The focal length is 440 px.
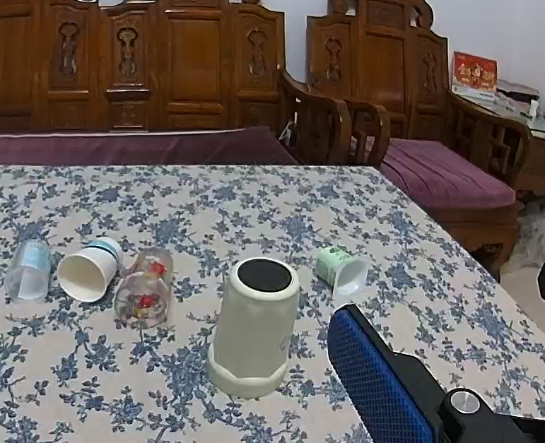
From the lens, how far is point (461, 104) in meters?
1.724

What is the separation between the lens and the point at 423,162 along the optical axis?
1501 mm

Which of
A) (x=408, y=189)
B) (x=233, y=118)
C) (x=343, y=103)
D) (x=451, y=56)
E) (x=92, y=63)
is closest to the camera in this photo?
(x=343, y=103)

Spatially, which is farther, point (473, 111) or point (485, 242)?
point (473, 111)

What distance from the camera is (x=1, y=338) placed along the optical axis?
1.421ft

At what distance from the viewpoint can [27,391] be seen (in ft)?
1.256

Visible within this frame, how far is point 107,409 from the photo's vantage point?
0.392 m

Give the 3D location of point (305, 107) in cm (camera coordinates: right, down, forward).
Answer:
(11.7, -36.6, 138.4)

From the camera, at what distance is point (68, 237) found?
65.1 centimetres

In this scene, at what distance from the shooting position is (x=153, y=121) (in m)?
1.527

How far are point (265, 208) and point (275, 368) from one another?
443mm

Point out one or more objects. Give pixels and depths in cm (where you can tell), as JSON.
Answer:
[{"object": "clear bottle-like cup", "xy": [27, 270]}, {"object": "white paper cup", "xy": [88, 268], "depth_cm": 51.2}, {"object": "small green cup", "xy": [340, 270], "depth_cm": 60.6}, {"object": "cream cup", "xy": [254, 331], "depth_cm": 40.5}, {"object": "carved wooden sofa", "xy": [42, 76], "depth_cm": 136.1}]

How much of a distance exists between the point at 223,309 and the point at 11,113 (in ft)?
4.567

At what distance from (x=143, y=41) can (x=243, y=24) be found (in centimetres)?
38.5

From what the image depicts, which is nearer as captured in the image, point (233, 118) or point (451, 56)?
point (233, 118)

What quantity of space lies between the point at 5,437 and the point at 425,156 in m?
1.573

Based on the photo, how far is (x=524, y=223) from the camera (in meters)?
1.706

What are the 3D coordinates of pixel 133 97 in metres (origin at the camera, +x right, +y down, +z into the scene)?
(-0.496, -0.454, 1.483)
